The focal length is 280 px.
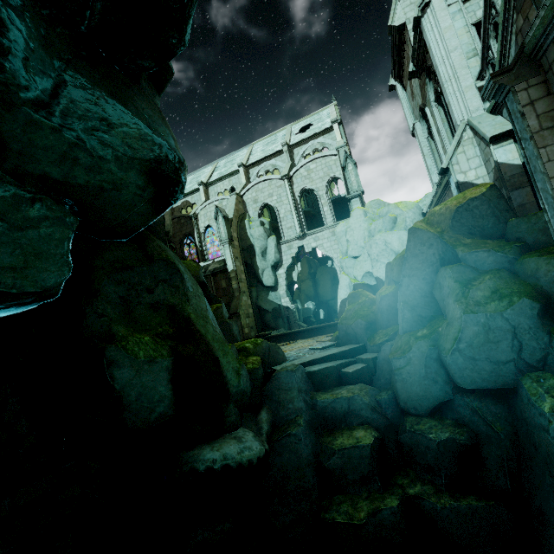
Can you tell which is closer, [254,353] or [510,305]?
[510,305]

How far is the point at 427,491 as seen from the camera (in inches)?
255

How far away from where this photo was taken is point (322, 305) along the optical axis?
41.0m

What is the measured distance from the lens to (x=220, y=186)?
35344 millimetres

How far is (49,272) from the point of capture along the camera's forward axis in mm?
4992

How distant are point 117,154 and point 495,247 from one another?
9437mm

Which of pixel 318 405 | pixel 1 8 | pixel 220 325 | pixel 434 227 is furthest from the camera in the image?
pixel 220 325

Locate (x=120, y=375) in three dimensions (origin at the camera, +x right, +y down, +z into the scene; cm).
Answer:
(-299, 188, 530)

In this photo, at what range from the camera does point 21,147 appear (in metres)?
4.32

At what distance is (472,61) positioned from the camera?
10492 mm

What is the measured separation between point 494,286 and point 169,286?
845 cm

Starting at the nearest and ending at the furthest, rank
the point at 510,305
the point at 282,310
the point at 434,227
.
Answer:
the point at 510,305 → the point at 434,227 → the point at 282,310

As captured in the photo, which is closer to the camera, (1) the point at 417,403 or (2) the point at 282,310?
(1) the point at 417,403

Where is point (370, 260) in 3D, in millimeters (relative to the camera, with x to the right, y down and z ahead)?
(6220, -1118, 18344)

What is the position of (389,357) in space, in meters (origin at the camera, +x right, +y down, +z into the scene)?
(3.37, 2.41, 8.33)

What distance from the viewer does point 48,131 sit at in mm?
4473

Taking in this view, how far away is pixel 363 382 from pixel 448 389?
2.66m

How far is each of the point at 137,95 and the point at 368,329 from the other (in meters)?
10.3

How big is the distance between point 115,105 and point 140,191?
5.64ft

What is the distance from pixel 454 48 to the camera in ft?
34.7

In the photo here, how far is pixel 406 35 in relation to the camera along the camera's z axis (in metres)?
15.3

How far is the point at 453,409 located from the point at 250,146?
39.2m

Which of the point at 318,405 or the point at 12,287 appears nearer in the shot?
the point at 12,287
